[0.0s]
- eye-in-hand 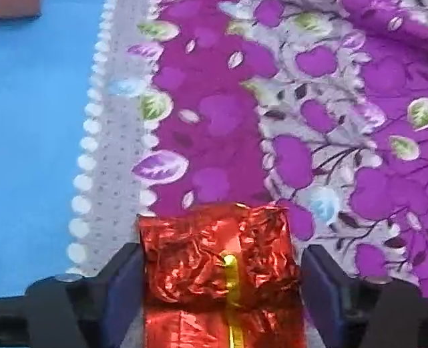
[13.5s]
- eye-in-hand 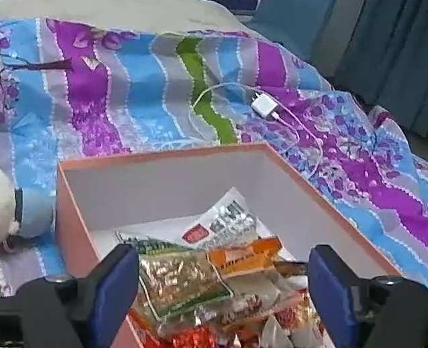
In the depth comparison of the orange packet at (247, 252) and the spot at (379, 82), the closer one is the orange packet at (247, 252).
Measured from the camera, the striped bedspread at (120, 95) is ninety-one centimetres away.
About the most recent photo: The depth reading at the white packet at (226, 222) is sixty-nine centimetres.
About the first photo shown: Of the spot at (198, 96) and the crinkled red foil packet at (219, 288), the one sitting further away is the spot at (198, 96).
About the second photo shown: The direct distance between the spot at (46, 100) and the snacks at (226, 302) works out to forty-nine centimetres.
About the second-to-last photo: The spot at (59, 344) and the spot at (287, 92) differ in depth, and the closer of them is the spot at (59, 344).
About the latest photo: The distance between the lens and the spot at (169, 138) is ninety-one centimetres.
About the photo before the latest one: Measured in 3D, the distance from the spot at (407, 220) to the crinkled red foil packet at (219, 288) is eleven centimetres.
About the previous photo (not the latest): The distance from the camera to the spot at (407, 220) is twenty-one centimetres.
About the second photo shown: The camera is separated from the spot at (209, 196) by seventy-four centimetres.
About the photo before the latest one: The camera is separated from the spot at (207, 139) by twenty-one centimetres.
